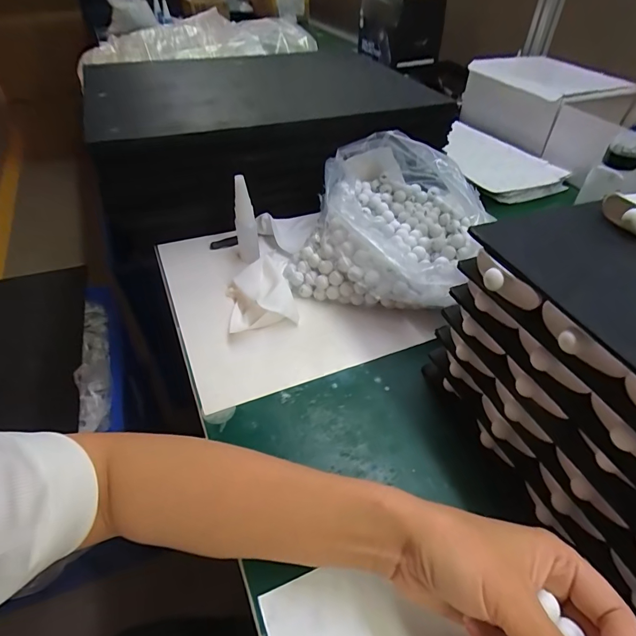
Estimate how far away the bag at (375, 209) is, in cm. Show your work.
Endpoints: (401, 132), (337, 302)
True size: about 21.7 cm
Size in the image = sqrt((401 - 337)^2 + (302 - 132)^2) = 182 px
Focal length: about 410 px
Depth = focal length * true size / size in the image = 410 * 21.7 / 182 = 48.9 cm
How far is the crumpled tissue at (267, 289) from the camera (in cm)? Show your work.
Endpoints: (262, 255), (262, 327)
True size: about 8.0 cm
Size in the image = 327 - 255 = 72 px
Depth = focal length * true size / size in the image = 410 * 8.0 / 72 = 45.6 cm
